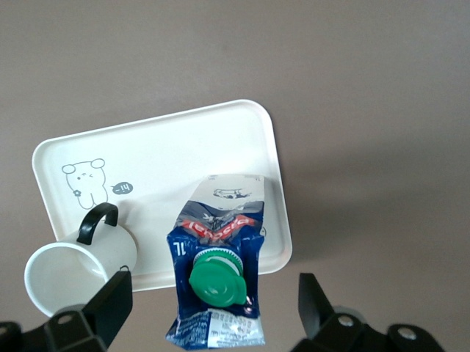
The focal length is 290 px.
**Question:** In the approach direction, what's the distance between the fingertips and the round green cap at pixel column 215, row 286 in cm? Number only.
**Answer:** 0.6

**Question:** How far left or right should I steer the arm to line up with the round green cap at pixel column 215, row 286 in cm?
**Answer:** left: 0.2

